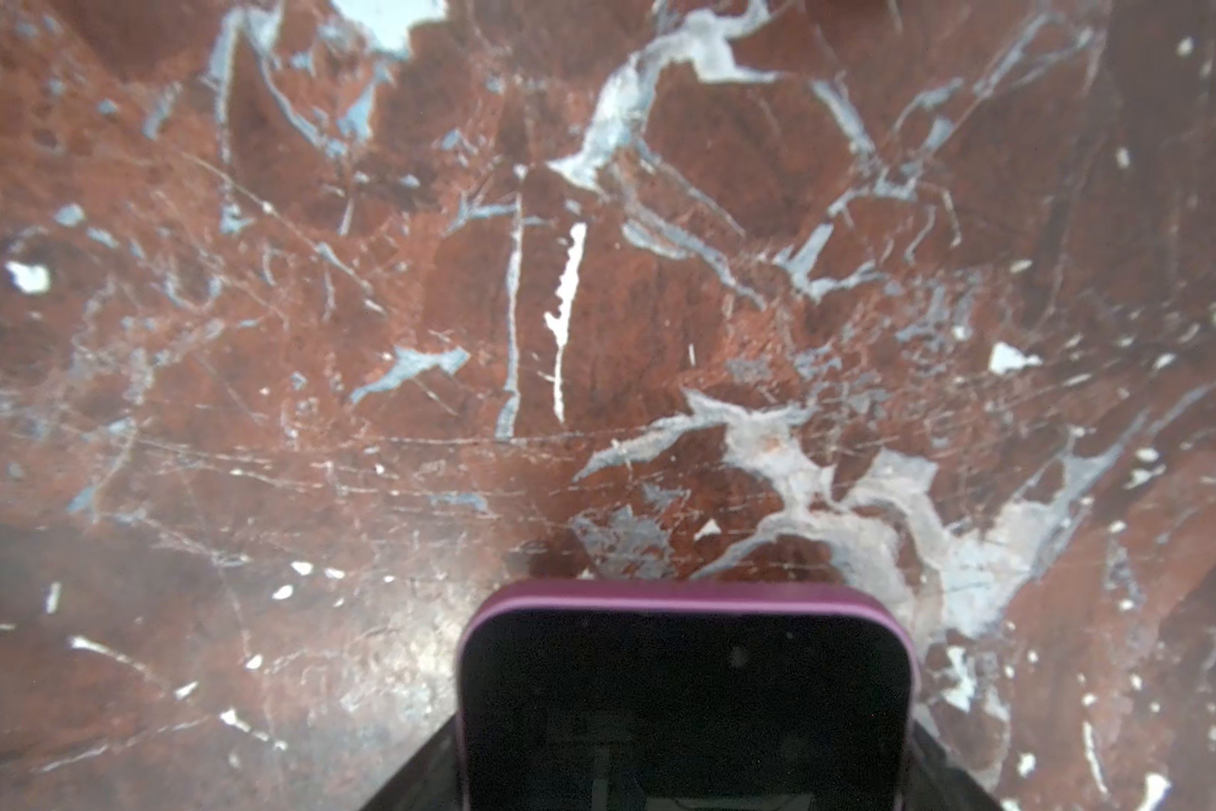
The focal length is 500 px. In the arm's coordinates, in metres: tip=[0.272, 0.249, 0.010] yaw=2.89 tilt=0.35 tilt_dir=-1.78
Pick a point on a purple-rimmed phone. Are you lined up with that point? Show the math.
Purple-rimmed phone: pixel (686, 736)
Where the gripper would land: (667, 732)
Offset right in the picture ~ 0.003 m
Offset up in the picture ~ 0.009 m
Picture right, in the arm's axes = (cos(yaw), sin(yaw)) = (cos(2.89), sin(2.89)) = (-0.969, 0.249)
Picture up, in the arm's axes = (-sin(yaw), cos(yaw)) = (-0.249, -0.969)
Move = offset right * picture right + offset up * picture up = 0.003 * (-0.969, 0.249) + 0.009 * (-0.249, -0.969) = (-0.005, -0.008) m
Goal = tip + move = (0.272, 0.249) + (-0.005, -0.008) = (0.267, 0.241) m
Length of the move = sqrt((-0.005)**2 + (-0.008)**2) = 0.009 m
Lined up (within 0.02 m)? 0.009 < 0.02, so yes
